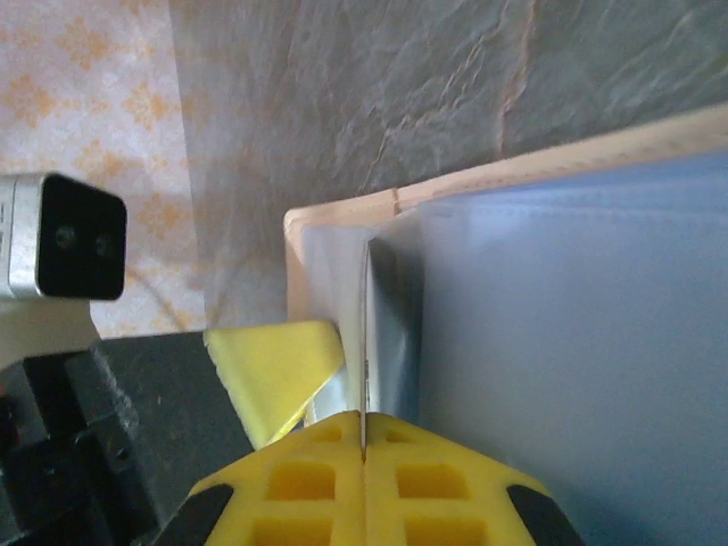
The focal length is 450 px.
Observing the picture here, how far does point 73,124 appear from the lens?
53.4 cm

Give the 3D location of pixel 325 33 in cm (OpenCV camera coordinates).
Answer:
(-1.4, -7.6, 14.2)

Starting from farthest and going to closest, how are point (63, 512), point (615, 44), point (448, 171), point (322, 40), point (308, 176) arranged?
point (308, 176) → point (322, 40) → point (63, 512) → point (448, 171) → point (615, 44)

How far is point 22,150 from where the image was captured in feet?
1.682

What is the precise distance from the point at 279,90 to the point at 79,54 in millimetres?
499

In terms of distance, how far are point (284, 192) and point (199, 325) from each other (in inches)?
18.66

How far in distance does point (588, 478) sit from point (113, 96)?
25.56 inches

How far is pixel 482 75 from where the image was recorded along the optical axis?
0.083 metres

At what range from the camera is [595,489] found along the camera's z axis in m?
0.065

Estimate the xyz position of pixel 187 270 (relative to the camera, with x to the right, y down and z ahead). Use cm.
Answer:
(-24.7, 0.1, 60.3)

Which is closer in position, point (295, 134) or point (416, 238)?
point (416, 238)

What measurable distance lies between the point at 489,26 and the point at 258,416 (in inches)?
4.11

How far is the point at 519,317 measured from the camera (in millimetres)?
75

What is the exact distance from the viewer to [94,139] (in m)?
0.545

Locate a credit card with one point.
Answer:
[364,341]

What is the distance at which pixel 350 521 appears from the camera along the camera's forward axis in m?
0.056

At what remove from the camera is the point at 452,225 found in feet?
0.302

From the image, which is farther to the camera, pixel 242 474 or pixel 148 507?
pixel 148 507
